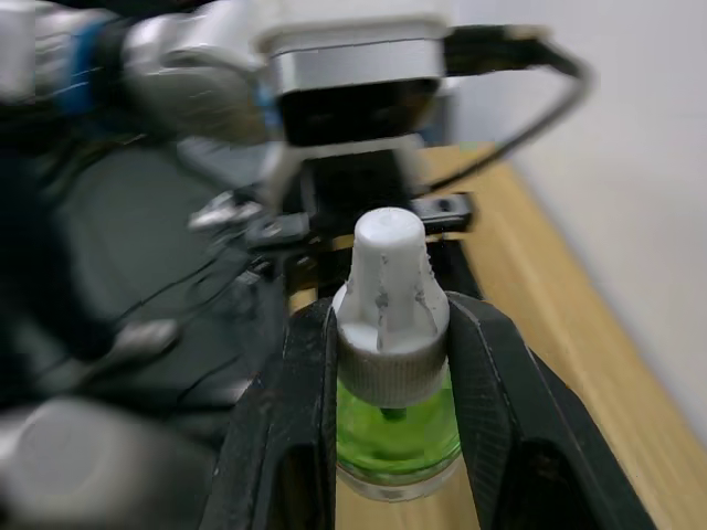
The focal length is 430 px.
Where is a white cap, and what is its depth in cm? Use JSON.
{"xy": [391, 306], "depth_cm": 8.3}
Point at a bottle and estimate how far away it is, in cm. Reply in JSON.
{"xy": [399, 449], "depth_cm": 10.4}
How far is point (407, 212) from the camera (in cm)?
8.8
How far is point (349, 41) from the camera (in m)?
0.10
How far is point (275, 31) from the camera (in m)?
0.10
